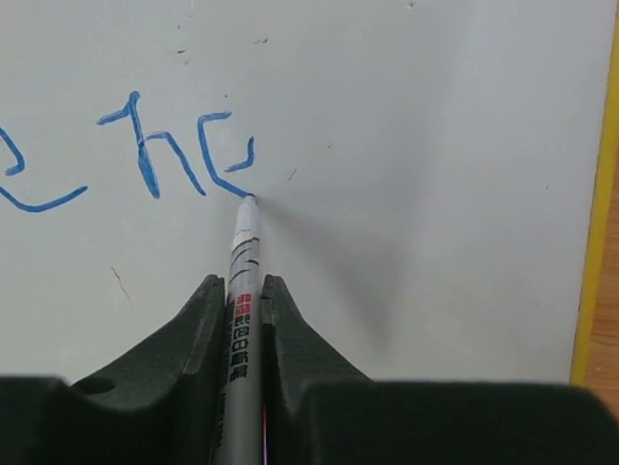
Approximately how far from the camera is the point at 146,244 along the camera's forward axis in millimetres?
206

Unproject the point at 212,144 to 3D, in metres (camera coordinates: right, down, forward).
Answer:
(-0.034, -0.031, 0.184)

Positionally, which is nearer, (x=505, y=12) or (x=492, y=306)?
(x=505, y=12)

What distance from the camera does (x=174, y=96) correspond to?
6.91 inches

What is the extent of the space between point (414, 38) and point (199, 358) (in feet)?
0.407

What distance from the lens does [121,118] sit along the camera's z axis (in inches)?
7.07

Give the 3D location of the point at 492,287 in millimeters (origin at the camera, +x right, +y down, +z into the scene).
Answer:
(72, 22, 215)

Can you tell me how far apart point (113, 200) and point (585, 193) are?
6.78 inches

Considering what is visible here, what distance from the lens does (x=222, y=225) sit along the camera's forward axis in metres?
0.201

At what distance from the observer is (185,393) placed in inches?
2.86

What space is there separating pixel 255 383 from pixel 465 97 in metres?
0.121

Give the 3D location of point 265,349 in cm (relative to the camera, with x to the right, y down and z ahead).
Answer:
(-0.9, 2.3, 10.6)

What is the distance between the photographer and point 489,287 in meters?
0.215

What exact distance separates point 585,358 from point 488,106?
125 millimetres

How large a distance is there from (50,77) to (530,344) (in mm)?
215

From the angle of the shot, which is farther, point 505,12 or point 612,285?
point 612,285

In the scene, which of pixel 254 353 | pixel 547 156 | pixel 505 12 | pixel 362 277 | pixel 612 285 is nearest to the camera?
pixel 254 353

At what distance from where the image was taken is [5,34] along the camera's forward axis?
164 mm

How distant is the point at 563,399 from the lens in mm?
36

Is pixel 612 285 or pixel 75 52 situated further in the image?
pixel 612 285

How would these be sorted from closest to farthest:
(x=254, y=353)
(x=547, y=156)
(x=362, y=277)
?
(x=254, y=353) → (x=547, y=156) → (x=362, y=277)

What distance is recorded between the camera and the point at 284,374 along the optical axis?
0.082 meters

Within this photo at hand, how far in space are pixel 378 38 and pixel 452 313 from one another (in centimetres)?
11.5
